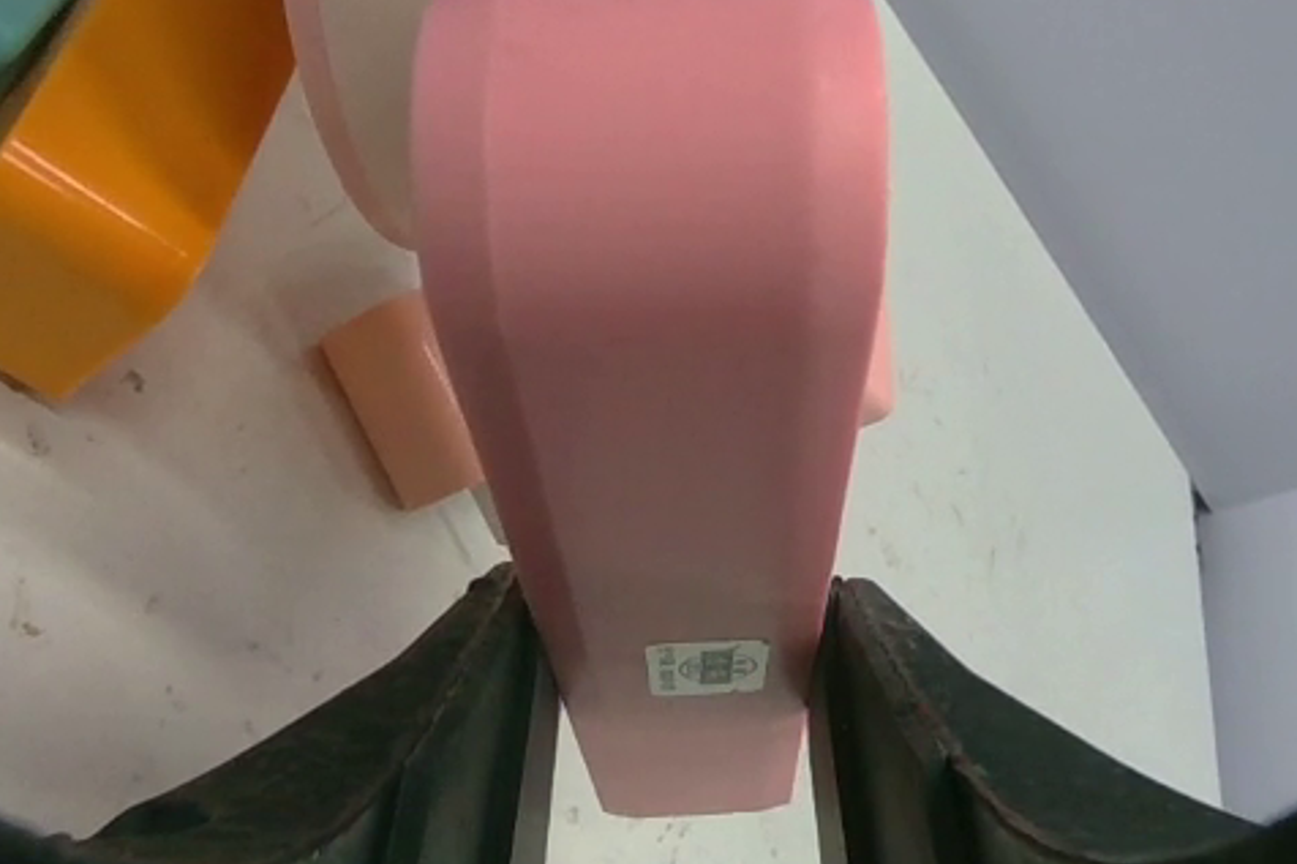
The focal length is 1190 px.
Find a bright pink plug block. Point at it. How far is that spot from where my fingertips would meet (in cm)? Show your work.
Where the fingertips would meet: pixel (678, 585), depth ≈ 14.9 cm
Bright pink plug block: pixel (649, 80), depth ≈ 7.1 cm
Forward = object depth - fingertip depth = 7.1 - 14.9 = -7.8 cm
Right of the fingertips ≈ 0.0 cm
Down from the fingertips ≈ -4.0 cm
Total distance = sqrt(forward^2 + right^2 + down^2) = sqrt((-7.8)^2 + 0.0^2 + (-4.0)^2) = 8.8 cm
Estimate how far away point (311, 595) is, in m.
0.233
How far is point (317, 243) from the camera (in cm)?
26.3
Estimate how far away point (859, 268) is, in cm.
7.5
